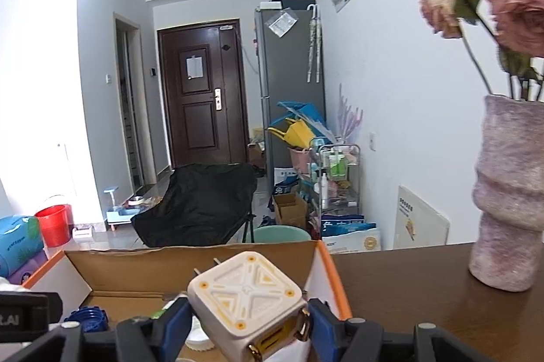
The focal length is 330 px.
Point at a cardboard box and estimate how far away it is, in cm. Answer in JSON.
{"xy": [290, 207], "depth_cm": 209.3}
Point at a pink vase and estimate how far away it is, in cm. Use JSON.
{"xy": [520, 186], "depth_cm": 26.4}
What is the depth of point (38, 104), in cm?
218.1
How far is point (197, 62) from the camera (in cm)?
402.6
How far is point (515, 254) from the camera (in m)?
0.300
